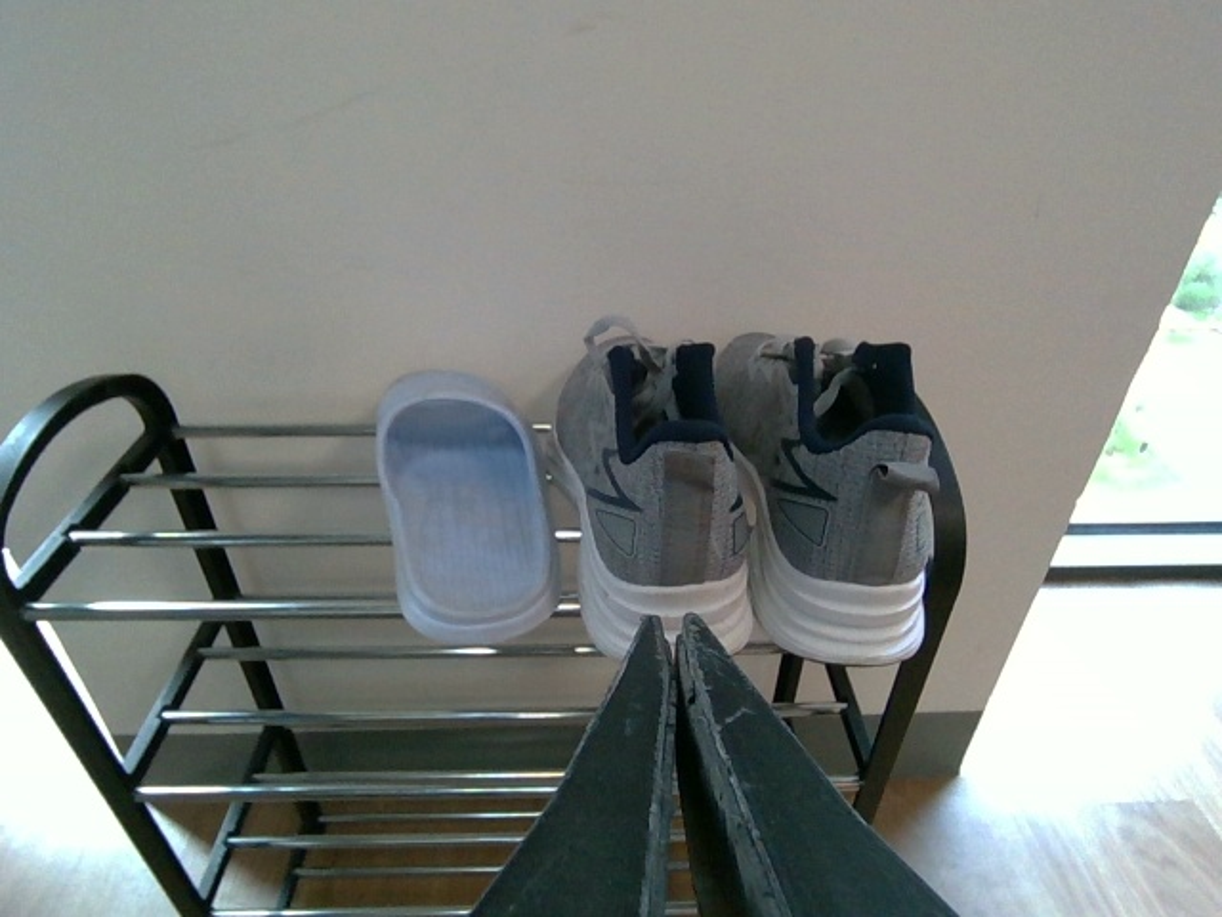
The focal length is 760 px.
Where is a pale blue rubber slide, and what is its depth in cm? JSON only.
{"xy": [461, 472], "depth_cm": 44.1}
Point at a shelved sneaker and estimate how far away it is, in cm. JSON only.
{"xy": [821, 568], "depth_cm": 31.1}
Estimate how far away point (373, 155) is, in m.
0.44
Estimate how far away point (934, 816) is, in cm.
85.6
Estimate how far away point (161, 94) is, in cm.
42.0
